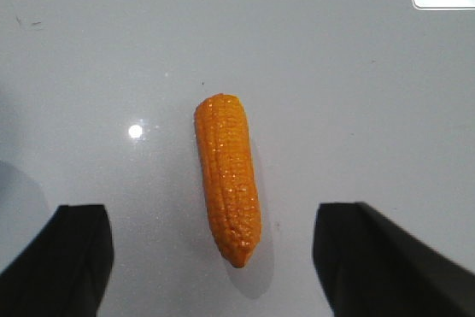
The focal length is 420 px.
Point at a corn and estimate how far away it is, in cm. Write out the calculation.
Pixel: (219, 117)
Edge pixels: (216, 95), (241, 267)
Apparent span = √((241 − 216)² + (267 − 95)²) = 174 px
True span ≈ 13.4 cm
Depth = focal length × true span ÷ apparent span = 420 × 13.4 ÷ 174 = 32.3 cm
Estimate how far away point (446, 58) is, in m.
0.396
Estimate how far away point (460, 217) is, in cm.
32.0
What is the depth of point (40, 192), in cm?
35.3
